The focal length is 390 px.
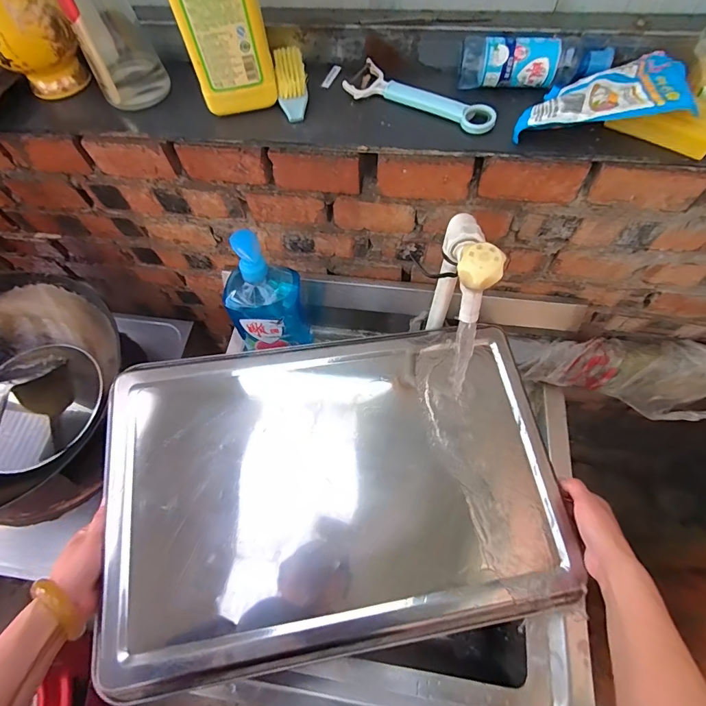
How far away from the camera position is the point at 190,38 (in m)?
0.415

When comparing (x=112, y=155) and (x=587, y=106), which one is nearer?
(x=587, y=106)

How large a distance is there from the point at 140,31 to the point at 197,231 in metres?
0.246

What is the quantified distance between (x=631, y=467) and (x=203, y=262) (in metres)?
1.435

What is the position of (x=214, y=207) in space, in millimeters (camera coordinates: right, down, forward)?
(-202, -213, 569)

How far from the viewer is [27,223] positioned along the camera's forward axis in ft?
2.197

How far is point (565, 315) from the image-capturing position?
2.082 feet

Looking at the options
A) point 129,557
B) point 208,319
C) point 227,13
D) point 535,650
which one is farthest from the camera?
point 208,319

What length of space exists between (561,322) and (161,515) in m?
0.643

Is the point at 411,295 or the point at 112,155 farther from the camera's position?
the point at 411,295

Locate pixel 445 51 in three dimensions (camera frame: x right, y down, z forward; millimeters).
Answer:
(117, -384, 495)

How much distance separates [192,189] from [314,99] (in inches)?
8.13

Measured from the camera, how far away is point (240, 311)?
0.567 metres

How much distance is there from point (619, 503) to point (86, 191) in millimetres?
1691

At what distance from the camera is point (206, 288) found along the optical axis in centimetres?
75.7

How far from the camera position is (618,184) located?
17.32 inches

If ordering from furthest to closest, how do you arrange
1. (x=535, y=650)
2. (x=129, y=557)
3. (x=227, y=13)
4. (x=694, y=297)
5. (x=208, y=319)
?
1. (x=208, y=319)
2. (x=694, y=297)
3. (x=535, y=650)
4. (x=129, y=557)
5. (x=227, y=13)

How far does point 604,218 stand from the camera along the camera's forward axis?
1.587 ft

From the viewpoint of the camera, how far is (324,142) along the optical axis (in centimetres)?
46.8

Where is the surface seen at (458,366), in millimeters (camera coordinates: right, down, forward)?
(134, 17, 494)

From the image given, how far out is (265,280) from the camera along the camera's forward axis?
1.763 feet

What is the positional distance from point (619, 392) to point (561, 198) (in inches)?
14.16

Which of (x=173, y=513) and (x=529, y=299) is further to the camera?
(x=529, y=299)
